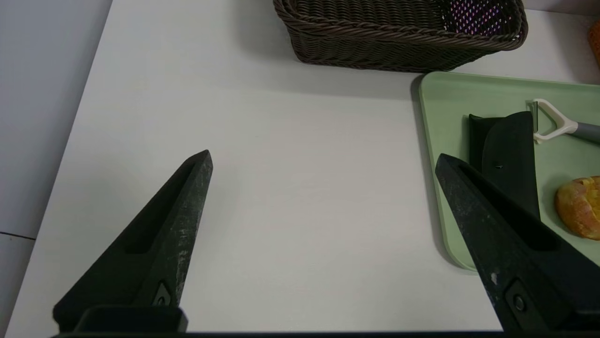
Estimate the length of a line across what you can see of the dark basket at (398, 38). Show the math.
True span ≈ 27.1 cm
Edge pixels: (289, 36), (526, 36)
Span in pixels = 526 - 289 = 237 px
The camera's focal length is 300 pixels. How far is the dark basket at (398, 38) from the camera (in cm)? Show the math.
Distance = focal length · true span / span in pixels = 300 · 27.1 / 237 = 34.3 cm
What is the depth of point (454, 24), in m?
0.439
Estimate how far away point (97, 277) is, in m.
0.067
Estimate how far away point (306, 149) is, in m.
0.365
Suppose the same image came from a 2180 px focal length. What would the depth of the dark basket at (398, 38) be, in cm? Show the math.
Distance = focal length · true span / span in pixels = 2180 · 27.1 / 237 = 249.3 cm
